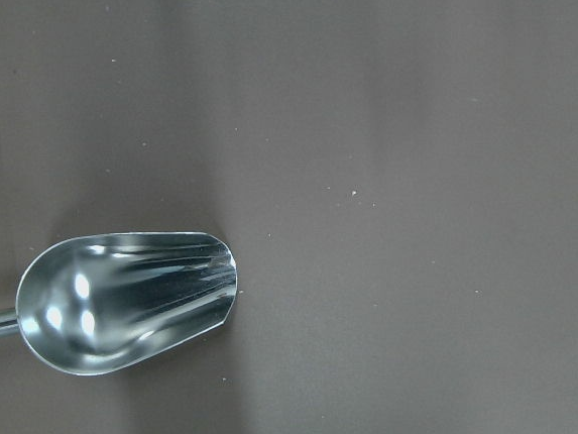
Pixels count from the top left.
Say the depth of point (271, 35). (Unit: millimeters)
338 millimeters, roughly.
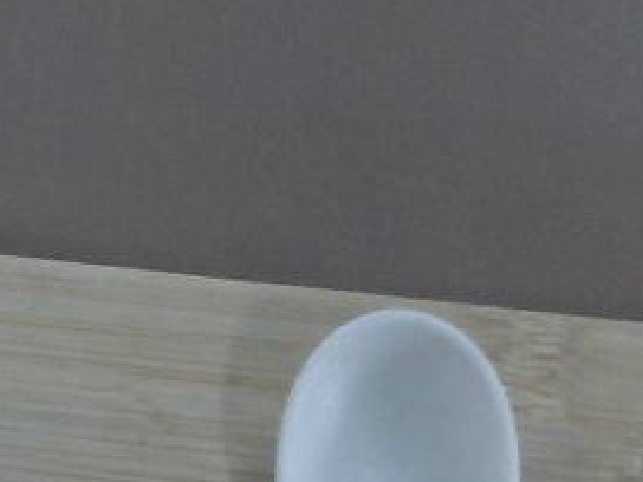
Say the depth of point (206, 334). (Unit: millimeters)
186 millimeters, roughly.
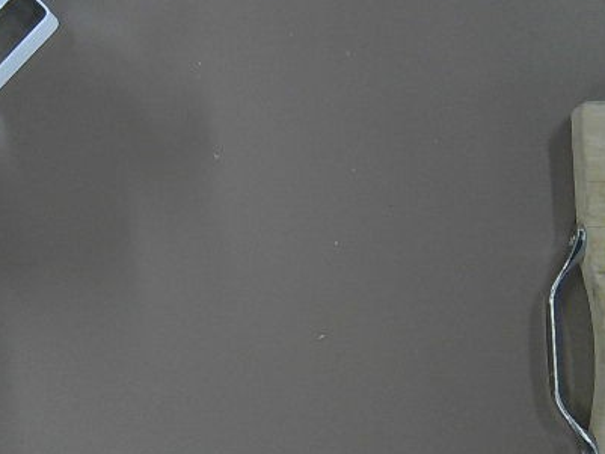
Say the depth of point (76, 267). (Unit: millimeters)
366 millimeters, roughly.
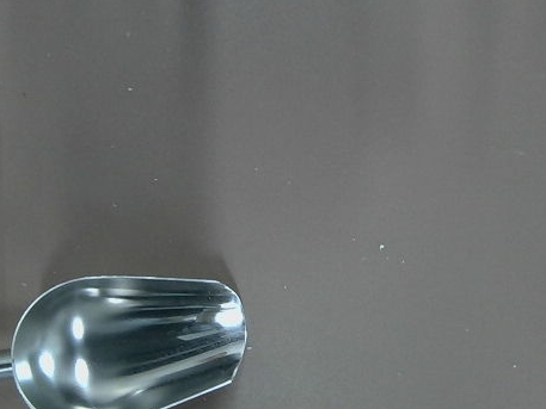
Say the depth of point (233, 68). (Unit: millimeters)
376 millimeters, roughly.
